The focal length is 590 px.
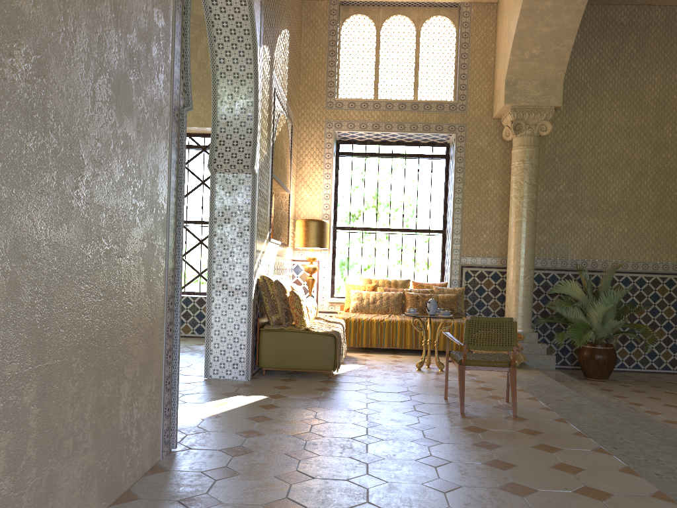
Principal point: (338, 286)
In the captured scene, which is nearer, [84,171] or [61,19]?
[61,19]

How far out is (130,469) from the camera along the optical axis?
4414 mm

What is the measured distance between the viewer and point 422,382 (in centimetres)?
920

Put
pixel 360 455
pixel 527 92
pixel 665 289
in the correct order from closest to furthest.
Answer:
pixel 360 455, pixel 527 92, pixel 665 289

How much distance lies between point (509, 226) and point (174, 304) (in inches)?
367

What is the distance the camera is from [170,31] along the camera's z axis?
491 centimetres

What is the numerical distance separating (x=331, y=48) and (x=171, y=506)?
11.9 metres

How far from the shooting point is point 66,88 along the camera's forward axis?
3.28 metres

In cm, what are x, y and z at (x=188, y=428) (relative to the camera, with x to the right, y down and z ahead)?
(-156, 148, 608)

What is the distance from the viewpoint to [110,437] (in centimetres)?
404

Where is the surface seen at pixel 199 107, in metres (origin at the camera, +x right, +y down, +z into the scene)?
(-3.26, -4.22, 13.79)

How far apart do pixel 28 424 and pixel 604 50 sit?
559 inches

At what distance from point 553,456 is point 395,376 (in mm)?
4266

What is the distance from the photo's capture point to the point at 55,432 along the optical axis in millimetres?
3300

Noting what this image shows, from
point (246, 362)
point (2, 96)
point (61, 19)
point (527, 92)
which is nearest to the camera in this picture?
point (2, 96)

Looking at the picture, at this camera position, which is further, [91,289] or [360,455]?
[360,455]

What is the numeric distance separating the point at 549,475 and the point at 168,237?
387 centimetres

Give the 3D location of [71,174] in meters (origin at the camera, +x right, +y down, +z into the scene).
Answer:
(-1.54, -0.64, 3.37)

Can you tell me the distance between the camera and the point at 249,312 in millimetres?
8774

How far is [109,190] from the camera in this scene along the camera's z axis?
12.7 ft

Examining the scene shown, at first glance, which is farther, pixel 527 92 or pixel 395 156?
pixel 395 156

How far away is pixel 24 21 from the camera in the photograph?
287cm

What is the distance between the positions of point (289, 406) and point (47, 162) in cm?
474
